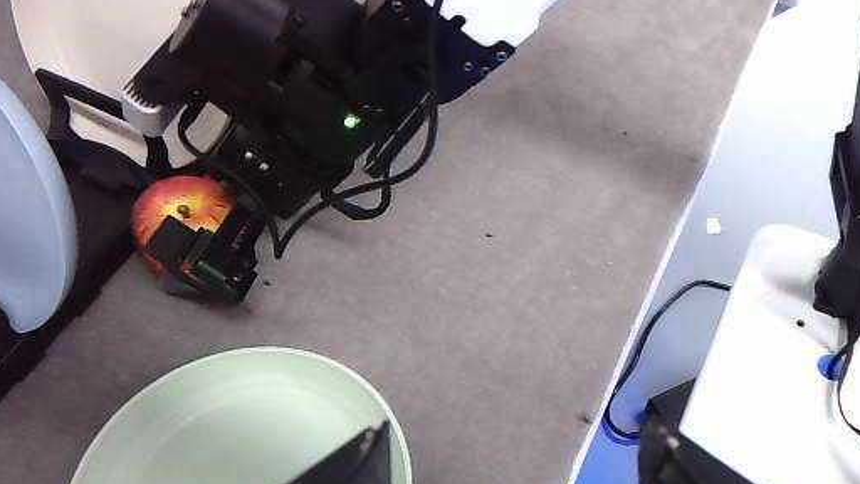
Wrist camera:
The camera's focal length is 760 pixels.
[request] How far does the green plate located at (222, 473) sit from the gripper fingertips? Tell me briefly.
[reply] 41.5 centimeters from the fingertips.
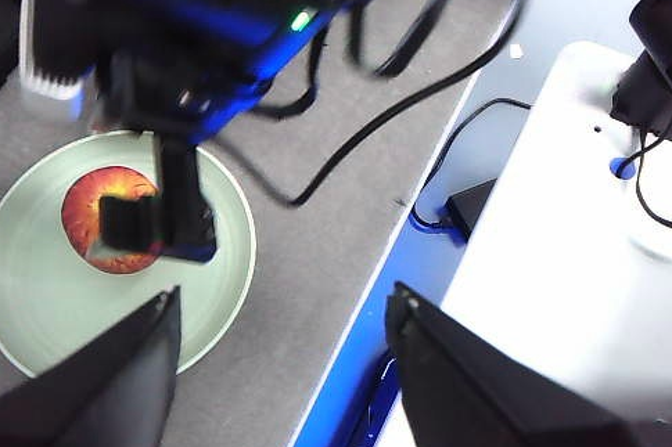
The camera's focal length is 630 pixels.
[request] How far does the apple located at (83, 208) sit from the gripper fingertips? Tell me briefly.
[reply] 33.5 centimeters from the fingertips.
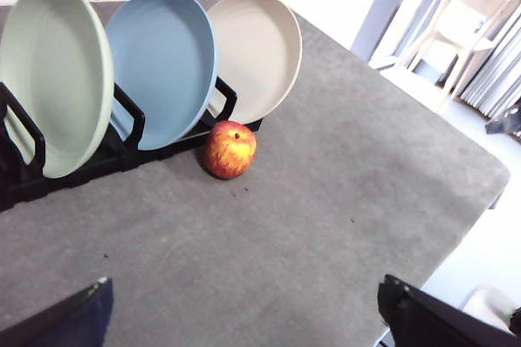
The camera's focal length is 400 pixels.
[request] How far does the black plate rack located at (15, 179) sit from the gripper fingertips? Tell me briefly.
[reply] 39.6 centimeters from the fingertips.
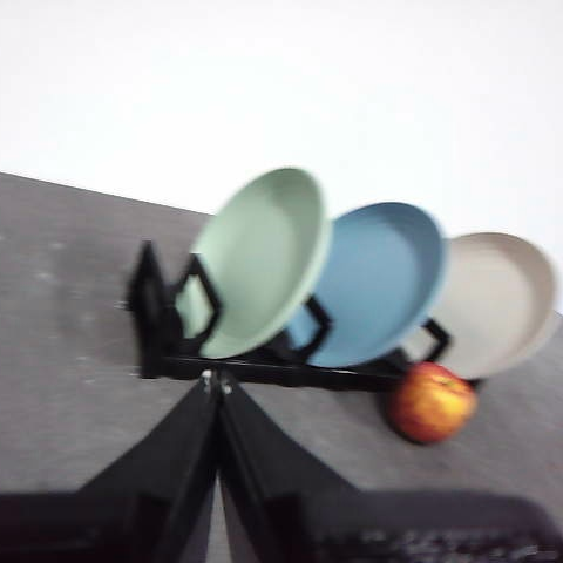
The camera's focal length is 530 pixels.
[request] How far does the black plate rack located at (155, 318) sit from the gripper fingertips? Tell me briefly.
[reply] 34.1 centimeters from the fingertips.
